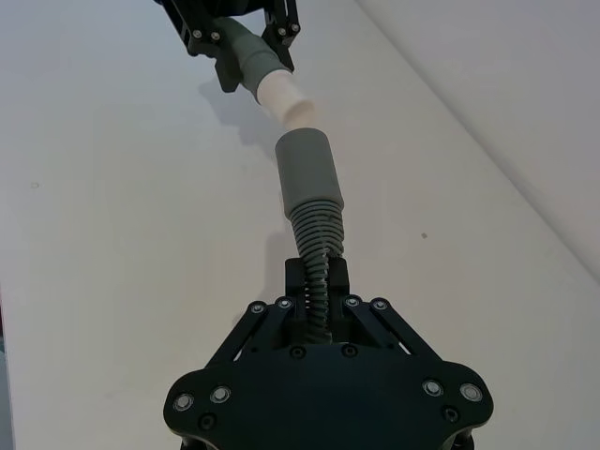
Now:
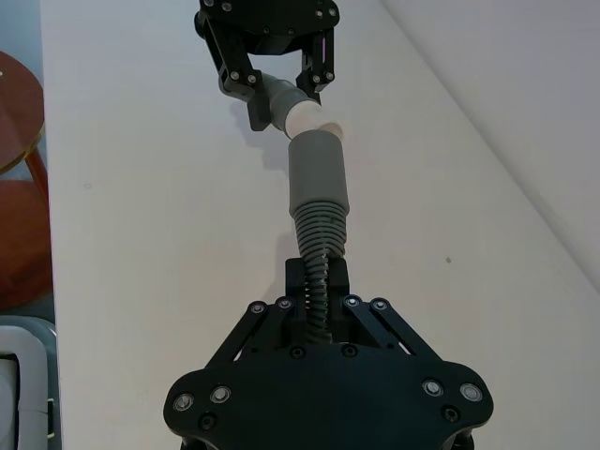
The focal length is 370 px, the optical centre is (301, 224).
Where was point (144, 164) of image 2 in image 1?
[101, 157]
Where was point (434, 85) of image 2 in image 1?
[399, 62]
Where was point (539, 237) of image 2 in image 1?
[513, 205]
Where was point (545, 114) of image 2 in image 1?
[510, 83]
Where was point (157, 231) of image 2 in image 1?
[117, 225]
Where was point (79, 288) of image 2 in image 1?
[33, 290]
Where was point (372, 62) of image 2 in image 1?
[335, 42]
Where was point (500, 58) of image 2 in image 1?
[462, 30]
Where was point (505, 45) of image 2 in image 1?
[467, 16]
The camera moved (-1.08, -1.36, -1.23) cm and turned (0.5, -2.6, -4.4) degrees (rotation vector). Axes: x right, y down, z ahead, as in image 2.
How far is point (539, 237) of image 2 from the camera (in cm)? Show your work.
Same point in image 1: (513, 205)
Lens distortion: small
Corrected for the turn = (513, 205) rotated by (-0.5, 2.6, 4.4) degrees = (537, 225)
Shift in y = 225 - 237 = -12 px
Pixels from centre = 225 - 224 = 1 px
Depth = (focal length × move down - pixels from centre × move ahead) / shift = (370 × (-1.36) - 1 × (-1.23)) / (-12) = (-503.2 - (-1.23)) / (-12) = -501.97 / (-12) = 41.8 cm
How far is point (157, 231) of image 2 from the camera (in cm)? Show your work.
Same point in image 1: (117, 225)
Lens distortion: small
Corrected for the turn = (117, 225) rotated by (-0.5, 2.6, 4.4) degrees = (138, 215)
Shift in x = 138 - 157 = -19 px
Pixels from centre = 138 - 301 = -163 px
Depth = (focal length × move right - pixels from centre × move ahead) / shift = (370 × (-1.08) - (-163) × (-1.23)) / (-19) = (-399.6 - 200.49) / (-19) = -600.09 / (-19) = 31.6 cm
